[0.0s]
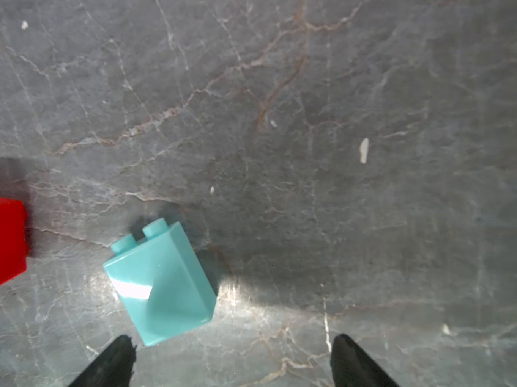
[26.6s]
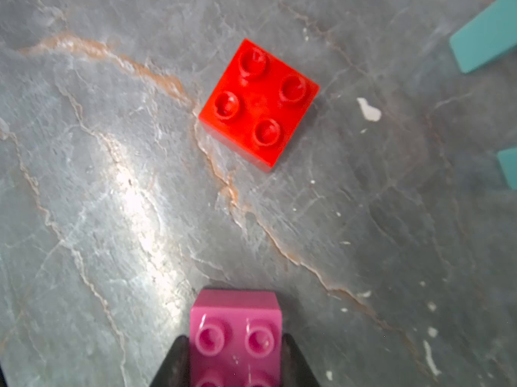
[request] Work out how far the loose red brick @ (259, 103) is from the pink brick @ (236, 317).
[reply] Approximately 2.7 inches.
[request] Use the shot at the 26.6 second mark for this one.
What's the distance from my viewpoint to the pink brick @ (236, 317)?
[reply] Roughly 3.4 inches from the viewpoint.
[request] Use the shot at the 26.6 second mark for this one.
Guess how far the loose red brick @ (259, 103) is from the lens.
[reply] Maybe 3.5 inches.
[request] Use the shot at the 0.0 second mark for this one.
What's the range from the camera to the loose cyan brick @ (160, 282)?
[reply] The loose cyan brick @ (160, 282) sits about 4.0 inches away.
